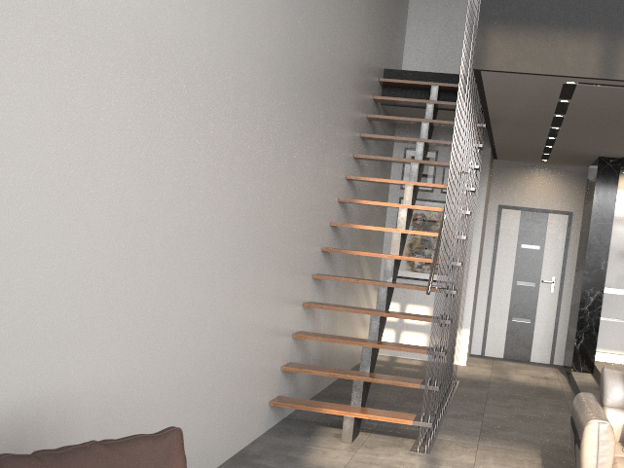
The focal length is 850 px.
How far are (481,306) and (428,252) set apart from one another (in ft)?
5.07

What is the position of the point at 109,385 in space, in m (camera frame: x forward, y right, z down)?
(3.59, -0.85, 0.64)

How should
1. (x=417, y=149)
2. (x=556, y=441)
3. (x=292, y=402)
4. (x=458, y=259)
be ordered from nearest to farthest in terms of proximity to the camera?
1. (x=292, y=402)
2. (x=556, y=441)
3. (x=458, y=259)
4. (x=417, y=149)

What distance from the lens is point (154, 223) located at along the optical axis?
12.8ft

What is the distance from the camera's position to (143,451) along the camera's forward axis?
2263 mm

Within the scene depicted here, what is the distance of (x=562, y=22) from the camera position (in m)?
5.64

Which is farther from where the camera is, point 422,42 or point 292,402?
point 422,42

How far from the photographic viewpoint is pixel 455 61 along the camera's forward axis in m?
10.4

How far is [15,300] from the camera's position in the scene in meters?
2.88

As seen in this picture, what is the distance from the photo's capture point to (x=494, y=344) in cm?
1134

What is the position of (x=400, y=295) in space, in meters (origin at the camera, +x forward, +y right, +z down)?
(10.48, 1.10, 0.76)

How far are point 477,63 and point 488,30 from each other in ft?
0.73

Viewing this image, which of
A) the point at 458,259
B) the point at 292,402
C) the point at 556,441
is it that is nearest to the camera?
the point at 292,402

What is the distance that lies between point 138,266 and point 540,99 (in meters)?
3.96

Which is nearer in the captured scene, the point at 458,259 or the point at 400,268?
the point at 458,259

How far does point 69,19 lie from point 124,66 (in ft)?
1.42

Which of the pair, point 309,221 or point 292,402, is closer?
point 292,402

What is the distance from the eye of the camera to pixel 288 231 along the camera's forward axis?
242 inches

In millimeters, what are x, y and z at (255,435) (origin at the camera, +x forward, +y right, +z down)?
(5793, -389, 1385)

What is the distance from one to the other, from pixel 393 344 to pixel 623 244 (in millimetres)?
4776

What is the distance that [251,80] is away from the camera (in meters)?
5.05

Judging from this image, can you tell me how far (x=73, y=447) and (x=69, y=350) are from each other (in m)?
1.09

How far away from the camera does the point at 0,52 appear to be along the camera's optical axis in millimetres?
2724
